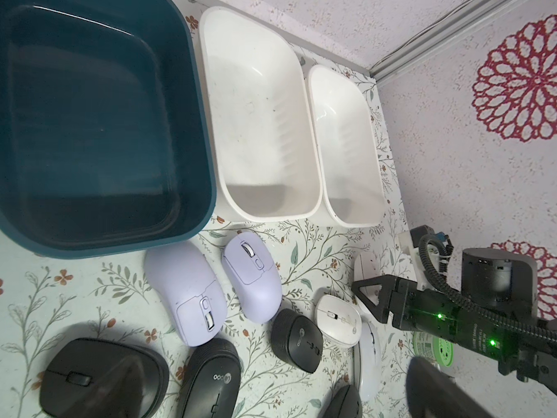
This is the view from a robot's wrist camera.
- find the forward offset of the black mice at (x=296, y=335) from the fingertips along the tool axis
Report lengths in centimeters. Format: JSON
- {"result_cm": 19.0}
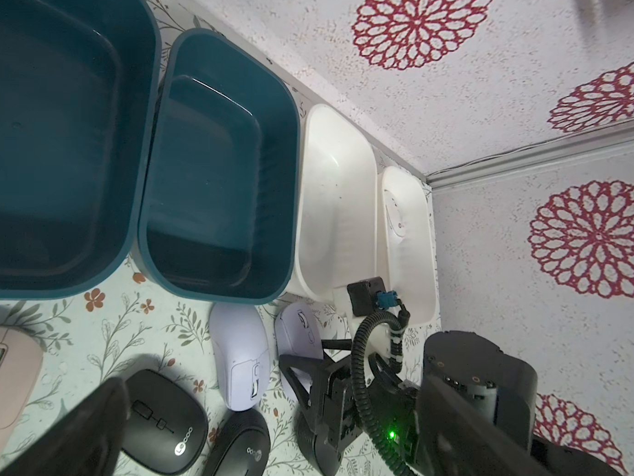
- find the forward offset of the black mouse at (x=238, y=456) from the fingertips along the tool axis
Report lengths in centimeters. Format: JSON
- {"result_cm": 10.4}
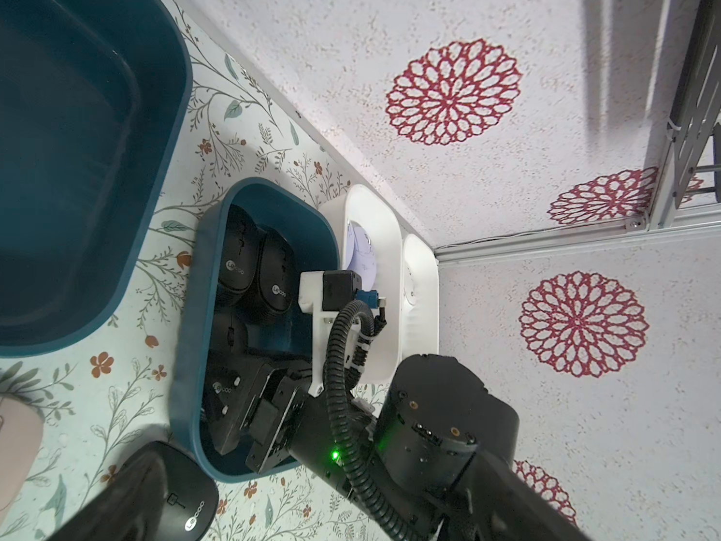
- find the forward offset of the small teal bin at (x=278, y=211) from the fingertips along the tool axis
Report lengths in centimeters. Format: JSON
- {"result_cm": 28.5}
